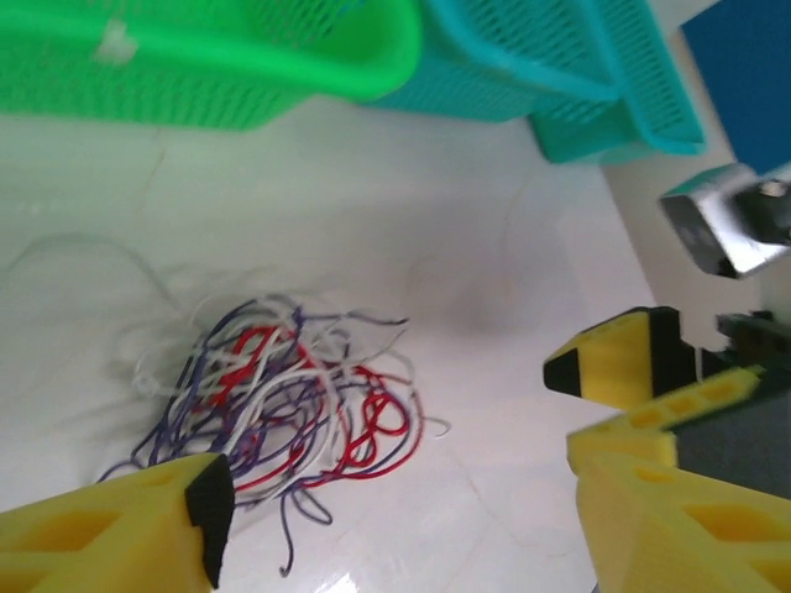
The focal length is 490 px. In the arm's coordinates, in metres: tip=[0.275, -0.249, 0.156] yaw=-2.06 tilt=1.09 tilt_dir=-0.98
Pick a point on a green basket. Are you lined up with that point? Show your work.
Green basket: at (226, 64)
Spot straight below the gripper: (163, 502)
Error right in the image ≈ -0.036 m (as if seen from straight overhead; perspective puts the point's pixel right of the landing spot)
Error up in the image ≈ 0.123 m
Image right, in the arm's axes = (cos(yaw), sin(yaw)) = (cos(-2.06), sin(-2.06)) = (-0.470, -0.883)
Image up, in the arm's axes = (-sin(yaw), cos(yaw)) = (0.883, -0.470)
Move = error right * image right + error up * image up = -0.036 * (-0.470, -0.883) + 0.123 * (0.883, -0.470) = (0.126, -0.026) m
New position = tip + move = (0.275, -0.249) + (0.126, -0.026) = (0.401, -0.275) m
Distance to move = sqrt(0.126^2 + (-0.026)^2) = 0.129 m
Lined up (within 0.02 m)? 0.129 >= 0.02, so no
